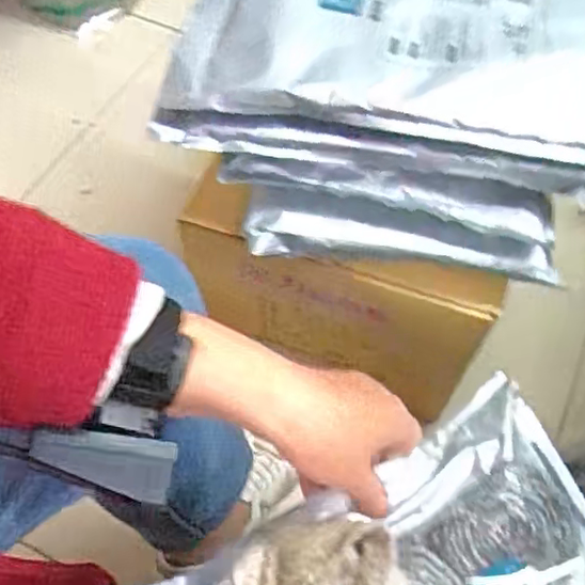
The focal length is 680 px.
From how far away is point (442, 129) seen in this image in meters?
0.533

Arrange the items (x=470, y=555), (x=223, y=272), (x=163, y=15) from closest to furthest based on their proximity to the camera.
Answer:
(x=470, y=555), (x=223, y=272), (x=163, y=15)

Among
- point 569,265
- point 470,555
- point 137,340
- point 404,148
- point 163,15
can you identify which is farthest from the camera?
point 163,15

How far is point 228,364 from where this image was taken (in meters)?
0.340

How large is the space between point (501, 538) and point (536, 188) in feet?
0.971

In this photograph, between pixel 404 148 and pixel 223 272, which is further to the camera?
pixel 223 272

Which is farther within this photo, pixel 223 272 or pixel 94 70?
pixel 94 70

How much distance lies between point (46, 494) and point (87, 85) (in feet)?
2.919

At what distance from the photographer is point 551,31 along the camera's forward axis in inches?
22.10

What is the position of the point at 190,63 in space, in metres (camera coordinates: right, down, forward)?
(-0.092, -0.208, 0.613)

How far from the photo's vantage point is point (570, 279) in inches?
42.72

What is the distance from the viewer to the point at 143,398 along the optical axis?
0.329 metres

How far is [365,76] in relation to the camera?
21.60 inches

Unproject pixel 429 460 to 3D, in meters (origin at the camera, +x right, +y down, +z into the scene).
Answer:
(0.088, 0.108, 0.437)

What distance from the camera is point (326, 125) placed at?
1.810 ft

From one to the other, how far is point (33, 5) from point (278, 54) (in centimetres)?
86.6

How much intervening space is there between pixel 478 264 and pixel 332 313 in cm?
16.4

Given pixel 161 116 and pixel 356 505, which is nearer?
pixel 356 505

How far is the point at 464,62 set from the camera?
549mm

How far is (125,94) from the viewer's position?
1.114 metres

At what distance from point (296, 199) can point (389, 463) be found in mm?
260

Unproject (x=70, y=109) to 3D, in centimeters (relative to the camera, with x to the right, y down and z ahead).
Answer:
(-37.8, -31.3, 116.0)

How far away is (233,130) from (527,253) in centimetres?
27.2
